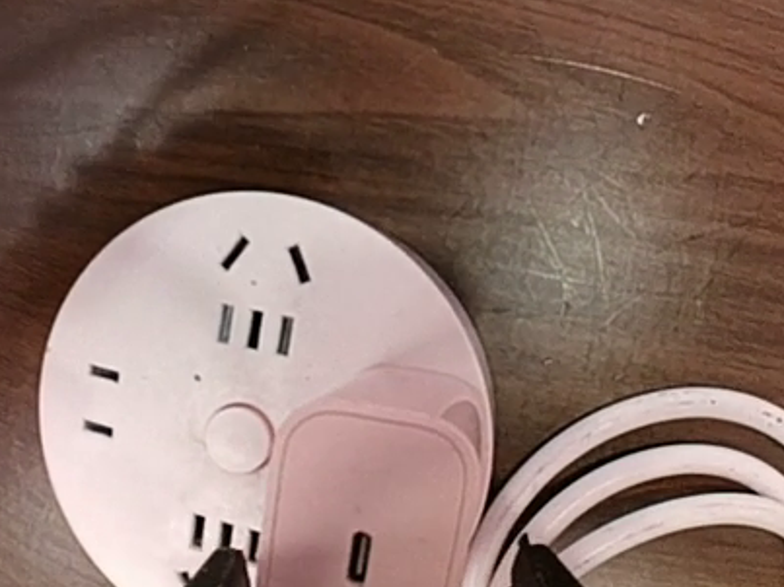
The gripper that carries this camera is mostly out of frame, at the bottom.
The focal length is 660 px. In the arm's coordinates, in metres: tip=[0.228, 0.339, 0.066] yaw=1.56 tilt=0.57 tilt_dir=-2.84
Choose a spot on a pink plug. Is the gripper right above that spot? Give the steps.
Pink plug: at (380, 477)
Spot straight below the gripper: (379, 582)
Error right in the image ≈ 0.003 m
Error up in the image ≈ 0.021 m
Image right, in the arm's axes = (cos(yaw), sin(yaw)) = (cos(1.56), sin(1.56)) = (0.011, 1.000)
Image up, in the arm's axes = (-sin(yaw), cos(yaw)) = (-1.000, 0.011)
Move = error right · image right + error up · image up = 0.003 · (0.011, 1.000) + 0.021 · (-1.000, 0.011) = (-0.021, 0.003) m
Target = tip + move = (0.228, 0.339) + (-0.021, 0.003) = (0.207, 0.342) m
Length of the move = √((-0.021)² + 0.003²) = 0.021 m
Lined up (within 0.02 m)? 0.021 ≥ 0.02, so no
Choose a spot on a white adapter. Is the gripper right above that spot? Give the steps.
White adapter: at (246, 310)
Spot straight below the gripper: (379, 582)
Error right in the image ≈ -0.031 m
Error up in the image ≈ 0.044 m
Image right, in the arm's axes = (cos(yaw), sin(yaw)) = (cos(1.56), sin(1.56)) = (0.011, 1.000)
Image up, in the arm's axes = (-sin(yaw), cos(yaw)) = (-1.000, 0.011)
Move = error right · image right + error up · image up = -0.031 · (0.011, 1.000) + 0.044 · (-1.000, 0.011) = (-0.044, -0.031) m
Target = tip + move = (0.228, 0.339) + (-0.044, -0.031) = (0.184, 0.308) m
Length of the move = √((-0.044)² + (-0.031)²) = 0.054 m
Lined up (within 0.02 m)? 0.054 ≥ 0.02, so no
